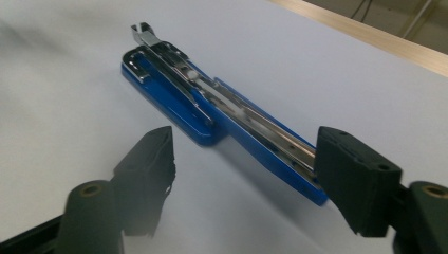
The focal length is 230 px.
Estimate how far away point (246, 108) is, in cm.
15.7
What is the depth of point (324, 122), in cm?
19.5
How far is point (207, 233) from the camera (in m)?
0.136
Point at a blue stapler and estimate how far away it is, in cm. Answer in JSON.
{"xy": [210, 111], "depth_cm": 16.4}
